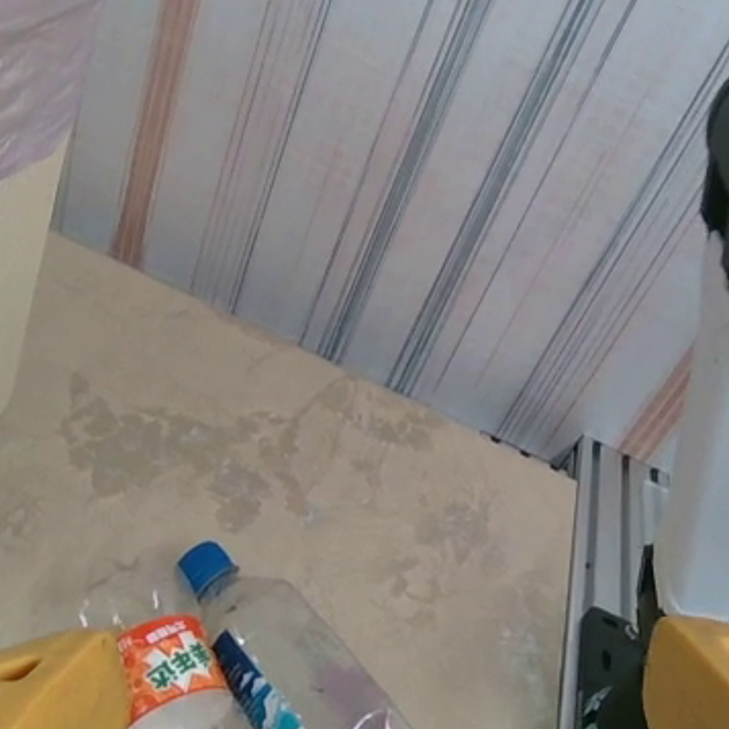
The gripper is, relative to the bottle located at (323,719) in this image, on the right.
Best lateral move for the gripper to clear the orange label: right.
